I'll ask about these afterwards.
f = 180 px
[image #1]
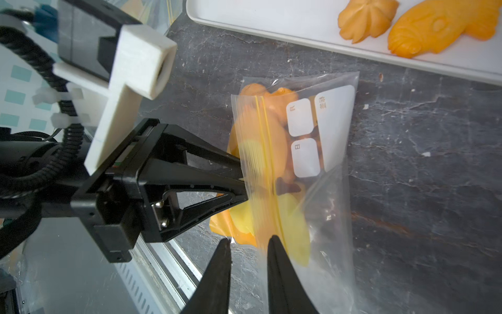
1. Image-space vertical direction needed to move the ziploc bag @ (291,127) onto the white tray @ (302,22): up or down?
up
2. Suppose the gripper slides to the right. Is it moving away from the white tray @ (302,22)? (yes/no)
No
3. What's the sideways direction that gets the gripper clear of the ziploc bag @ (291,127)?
left
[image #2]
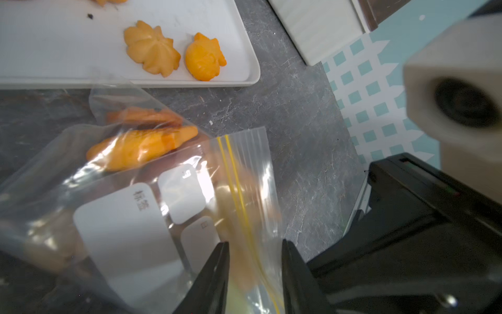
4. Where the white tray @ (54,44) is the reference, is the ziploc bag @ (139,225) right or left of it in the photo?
right
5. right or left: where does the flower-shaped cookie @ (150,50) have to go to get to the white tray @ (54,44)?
left
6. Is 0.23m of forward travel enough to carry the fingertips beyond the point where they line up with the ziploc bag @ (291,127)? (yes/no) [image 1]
Yes
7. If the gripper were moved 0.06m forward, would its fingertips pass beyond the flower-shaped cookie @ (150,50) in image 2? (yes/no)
No
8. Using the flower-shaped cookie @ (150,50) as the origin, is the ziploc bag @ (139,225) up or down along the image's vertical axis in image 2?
down
